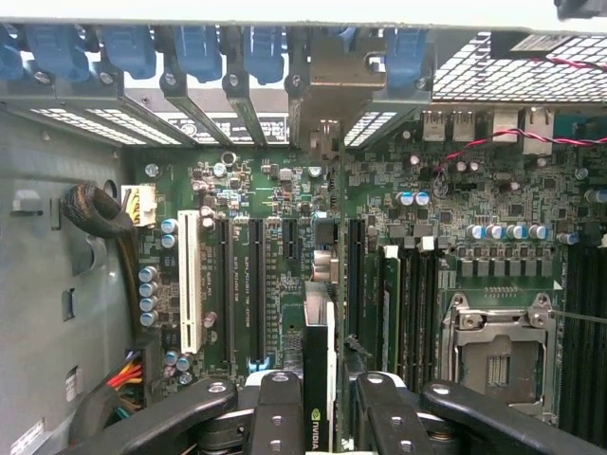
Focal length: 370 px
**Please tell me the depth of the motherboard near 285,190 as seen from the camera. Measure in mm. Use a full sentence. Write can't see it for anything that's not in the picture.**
Looking through the camera, the motherboard near 285,190 is about 232mm away.

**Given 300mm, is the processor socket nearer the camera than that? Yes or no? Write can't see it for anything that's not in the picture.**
yes

